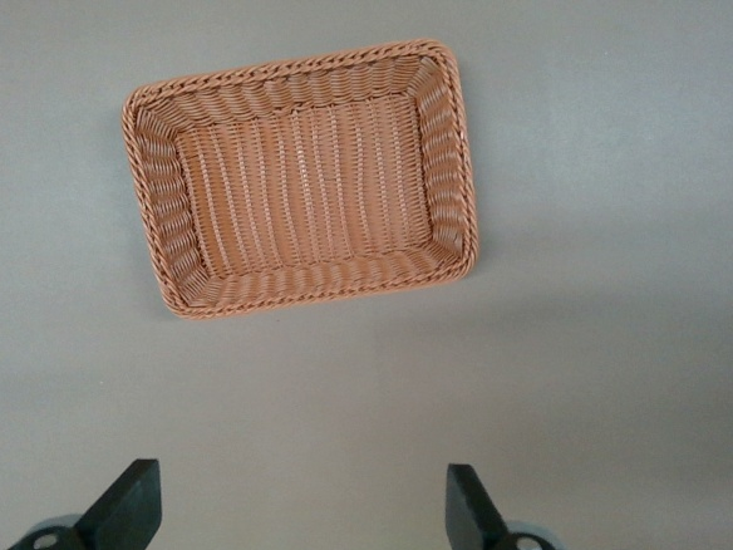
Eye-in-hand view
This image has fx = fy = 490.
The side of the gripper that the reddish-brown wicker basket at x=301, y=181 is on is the left.
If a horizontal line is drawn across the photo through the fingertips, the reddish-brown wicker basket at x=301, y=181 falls above it.
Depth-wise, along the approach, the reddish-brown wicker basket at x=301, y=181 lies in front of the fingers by 0.409 metres.
